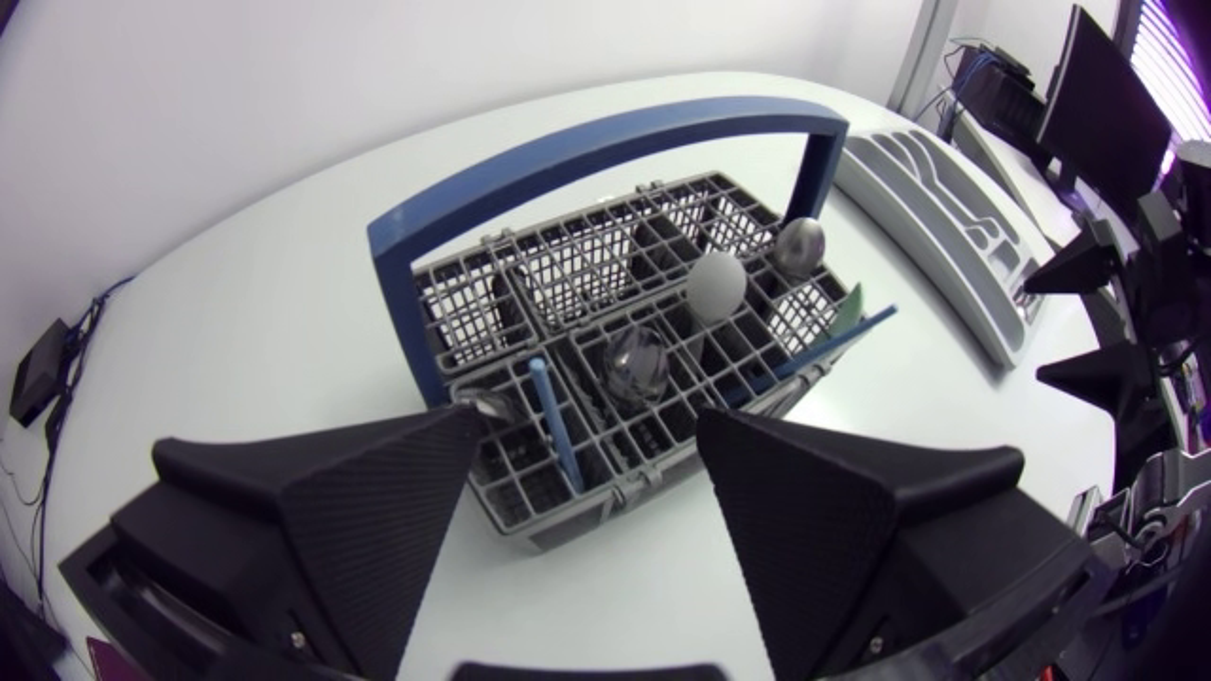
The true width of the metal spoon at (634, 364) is 3 centimetres.
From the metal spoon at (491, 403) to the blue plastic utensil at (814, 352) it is 15 centimetres.
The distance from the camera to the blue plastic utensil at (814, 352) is 19 centimetres.
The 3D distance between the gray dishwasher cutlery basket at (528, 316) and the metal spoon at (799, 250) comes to 15 centimetres.
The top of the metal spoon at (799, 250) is 15 centimetres above the tabletop.
